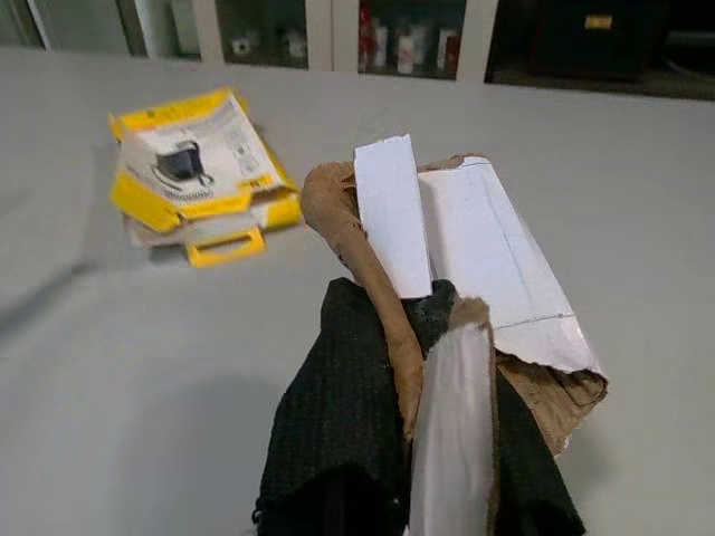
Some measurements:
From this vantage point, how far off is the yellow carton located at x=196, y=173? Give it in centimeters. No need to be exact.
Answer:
32 centimeters
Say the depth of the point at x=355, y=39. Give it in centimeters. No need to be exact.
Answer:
106 centimeters
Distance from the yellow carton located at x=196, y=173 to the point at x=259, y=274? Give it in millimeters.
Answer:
111 millimeters
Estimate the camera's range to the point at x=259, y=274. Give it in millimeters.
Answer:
253 millimeters
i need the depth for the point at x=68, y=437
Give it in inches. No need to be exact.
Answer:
7 inches
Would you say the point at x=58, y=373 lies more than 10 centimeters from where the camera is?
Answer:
yes
